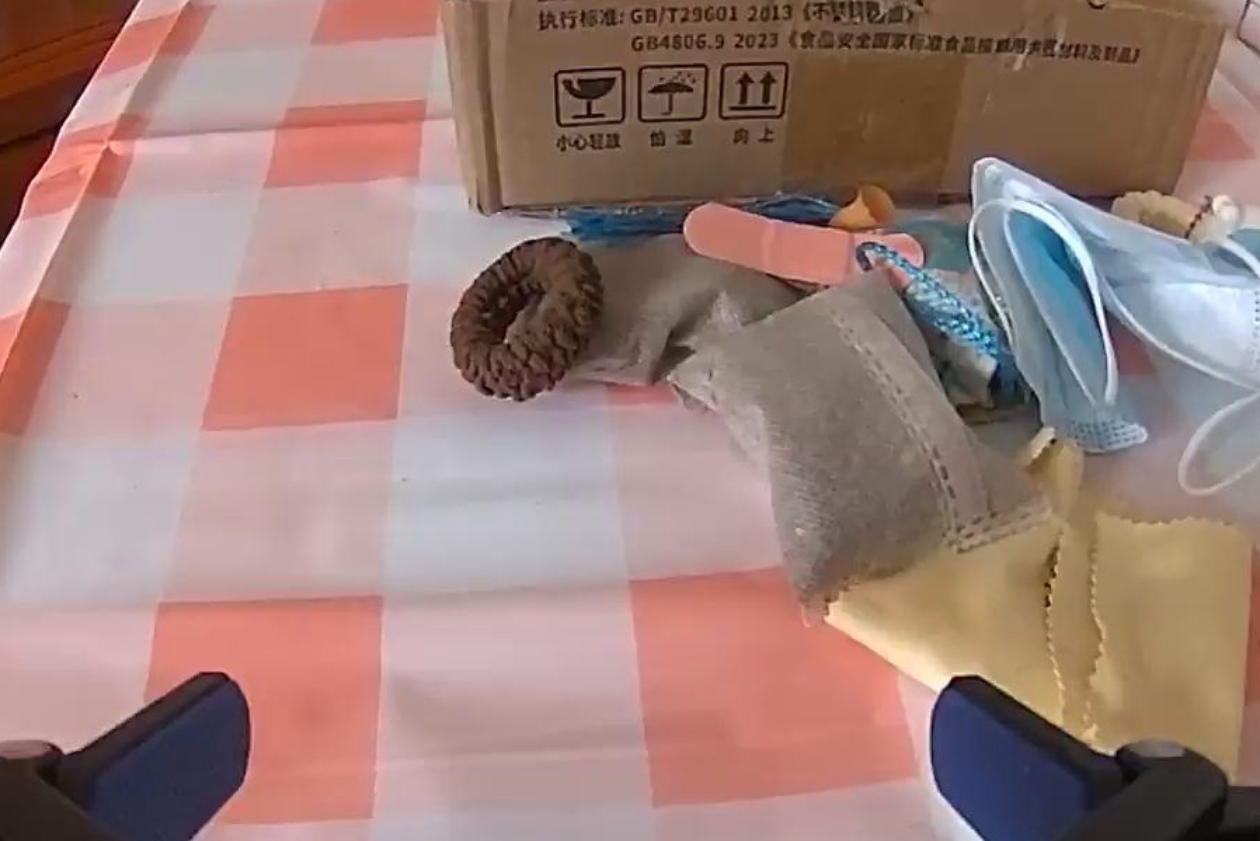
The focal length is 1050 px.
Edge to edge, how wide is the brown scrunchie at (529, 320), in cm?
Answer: I'd estimate 4.3 cm.
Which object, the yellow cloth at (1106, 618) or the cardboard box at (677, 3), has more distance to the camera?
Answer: The cardboard box, it's more distant.
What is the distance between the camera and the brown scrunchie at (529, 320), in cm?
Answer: It's roughly 25.6 cm from the lens.
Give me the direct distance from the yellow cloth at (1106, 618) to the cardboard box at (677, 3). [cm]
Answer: Estimated: 19.4 cm.
